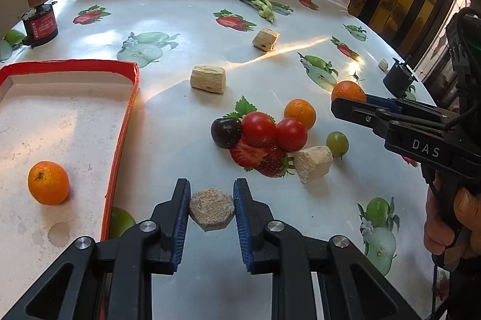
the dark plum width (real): 0.027 metres.
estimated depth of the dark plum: 0.183 metres.
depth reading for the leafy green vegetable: 0.416 metres.
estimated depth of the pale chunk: 0.172 metres.
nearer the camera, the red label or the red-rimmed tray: The red-rimmed tray.
